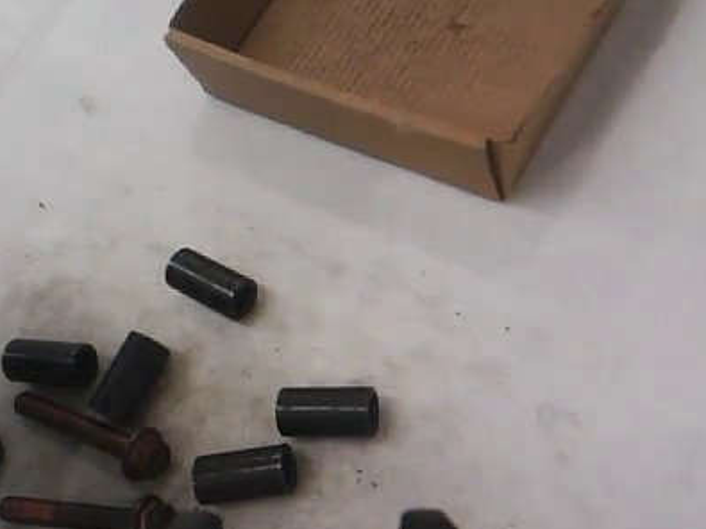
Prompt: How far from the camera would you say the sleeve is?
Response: From the viewpoint of this photo, the sleeve is 30.0 centimetres away.

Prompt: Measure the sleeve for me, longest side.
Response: Measured along its longest side, the sleeve is about 3.7 centimetres.

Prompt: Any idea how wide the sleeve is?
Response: The breadth of the sleeve is about 1.6 centimetres.

